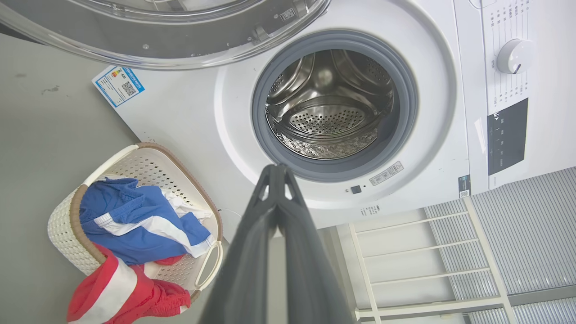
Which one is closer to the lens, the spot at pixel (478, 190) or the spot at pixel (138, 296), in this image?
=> the spot at pixel (138, 296)
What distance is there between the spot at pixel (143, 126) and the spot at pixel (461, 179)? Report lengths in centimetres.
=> 76.8 centimeters
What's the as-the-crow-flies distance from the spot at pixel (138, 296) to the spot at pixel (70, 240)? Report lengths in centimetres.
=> 13.0 centimeters
